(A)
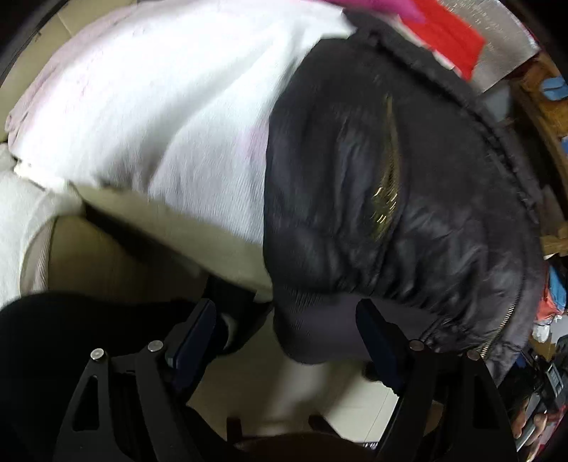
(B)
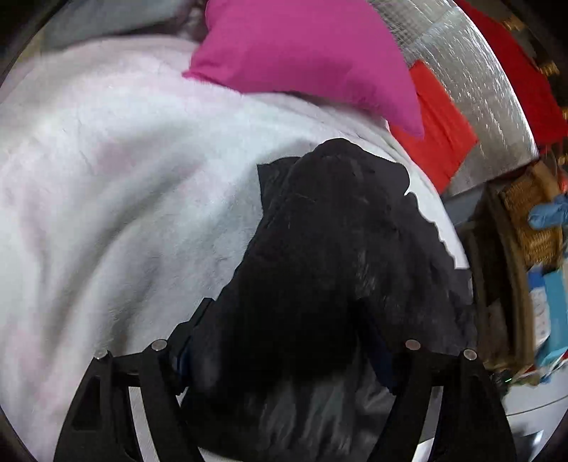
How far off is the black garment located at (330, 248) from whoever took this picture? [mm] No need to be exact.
116 mm

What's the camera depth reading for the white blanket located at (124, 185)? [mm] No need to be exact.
115 mm

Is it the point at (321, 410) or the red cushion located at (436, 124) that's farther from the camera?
the red cushion located at (436, 124)

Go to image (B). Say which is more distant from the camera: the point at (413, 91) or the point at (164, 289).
the point at (413, 91)

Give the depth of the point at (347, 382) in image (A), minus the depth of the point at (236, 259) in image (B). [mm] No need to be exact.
419 mm

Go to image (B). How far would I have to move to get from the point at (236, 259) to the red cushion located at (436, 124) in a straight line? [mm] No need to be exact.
807 mm

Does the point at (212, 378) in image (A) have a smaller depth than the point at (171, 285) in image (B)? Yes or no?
no

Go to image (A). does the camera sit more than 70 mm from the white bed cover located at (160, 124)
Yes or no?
yes

